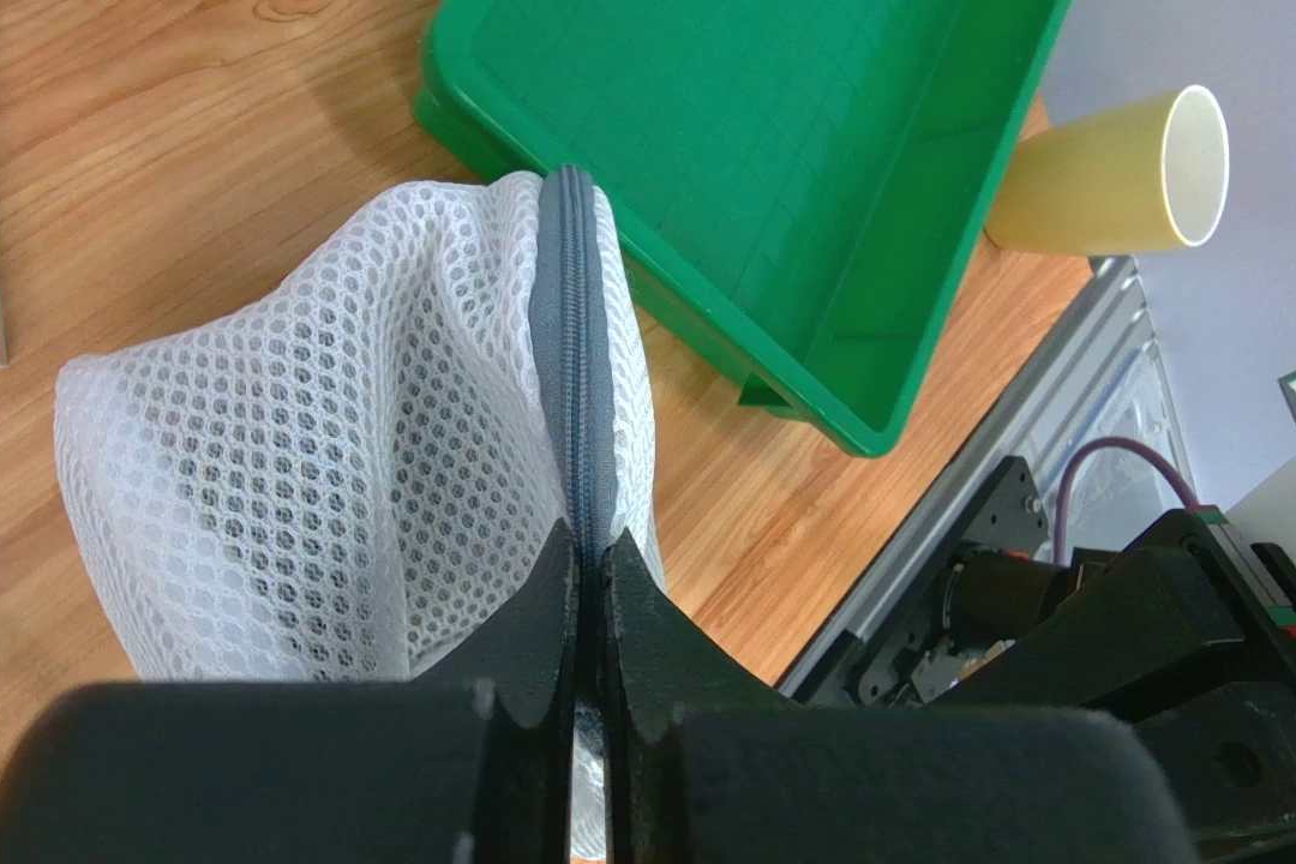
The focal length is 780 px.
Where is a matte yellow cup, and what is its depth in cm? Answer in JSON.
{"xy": [1111, 190], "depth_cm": 40.0}
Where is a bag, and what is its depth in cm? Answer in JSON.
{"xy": [333, 451], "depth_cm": 14.7}
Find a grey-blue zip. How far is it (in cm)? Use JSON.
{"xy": [568, 313], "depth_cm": 14.1}
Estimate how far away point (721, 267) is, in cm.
35.6
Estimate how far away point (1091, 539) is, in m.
0.569
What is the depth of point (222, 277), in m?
0.244
